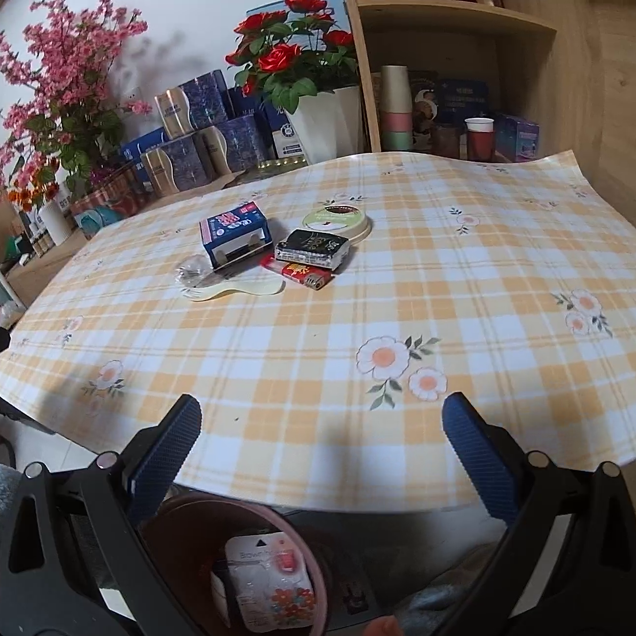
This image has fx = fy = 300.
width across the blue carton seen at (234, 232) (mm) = 79
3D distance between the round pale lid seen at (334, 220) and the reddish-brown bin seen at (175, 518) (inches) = 17.4
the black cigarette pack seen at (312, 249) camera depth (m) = 0.297
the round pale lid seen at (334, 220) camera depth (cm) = 34.7
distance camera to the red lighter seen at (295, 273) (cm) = 29.4
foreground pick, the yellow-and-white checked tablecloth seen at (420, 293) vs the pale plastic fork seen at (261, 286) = yellow-and-white checked tablecloth
